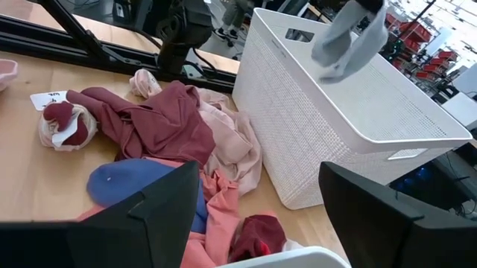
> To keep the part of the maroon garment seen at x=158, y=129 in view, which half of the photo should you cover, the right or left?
right
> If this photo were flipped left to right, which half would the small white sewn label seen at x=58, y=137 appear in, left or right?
right
